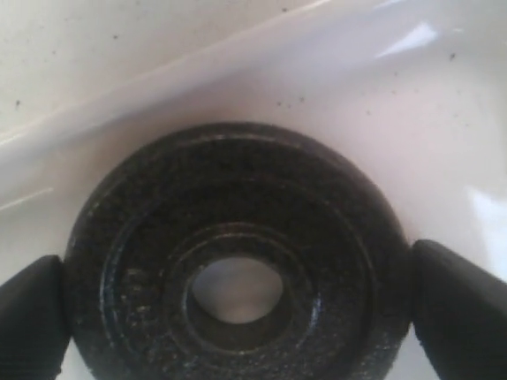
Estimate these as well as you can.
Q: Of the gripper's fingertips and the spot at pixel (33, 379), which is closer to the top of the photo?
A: The gripper's fingertips
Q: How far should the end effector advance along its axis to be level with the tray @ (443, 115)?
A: 1.5 centimetres
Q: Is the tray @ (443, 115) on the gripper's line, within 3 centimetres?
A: No
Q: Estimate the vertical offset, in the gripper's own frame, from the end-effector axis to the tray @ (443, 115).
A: 5.0 centimetres up
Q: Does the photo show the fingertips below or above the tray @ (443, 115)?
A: Below
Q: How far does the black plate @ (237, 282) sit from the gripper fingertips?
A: 0.7 centimetres
